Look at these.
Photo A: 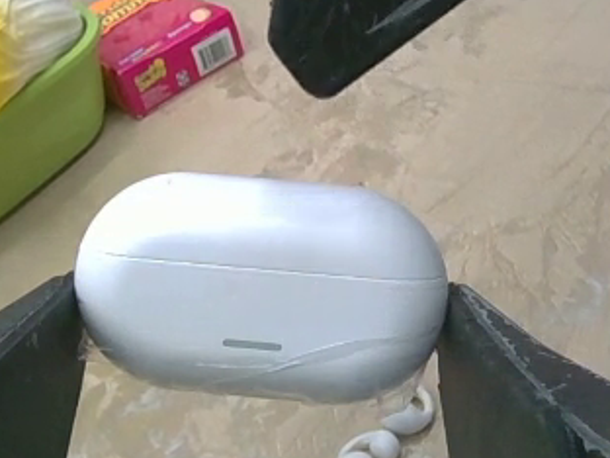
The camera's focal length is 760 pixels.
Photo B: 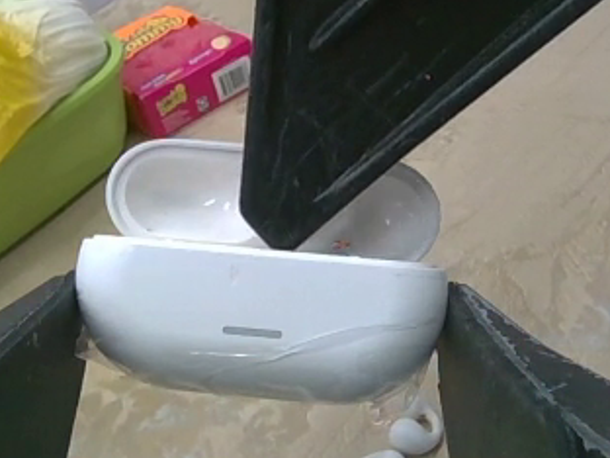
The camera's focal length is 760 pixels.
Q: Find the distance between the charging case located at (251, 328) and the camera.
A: about 5.1 inches
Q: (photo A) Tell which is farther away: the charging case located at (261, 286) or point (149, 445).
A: point (149, 445)
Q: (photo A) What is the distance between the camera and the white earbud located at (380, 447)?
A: about 12.6 inches
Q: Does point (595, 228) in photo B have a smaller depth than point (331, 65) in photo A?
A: no
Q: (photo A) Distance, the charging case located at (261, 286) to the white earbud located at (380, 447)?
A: about 8.3 inches
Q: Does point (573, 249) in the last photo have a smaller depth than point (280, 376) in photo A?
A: no
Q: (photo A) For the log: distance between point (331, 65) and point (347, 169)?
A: about 14.3 inches
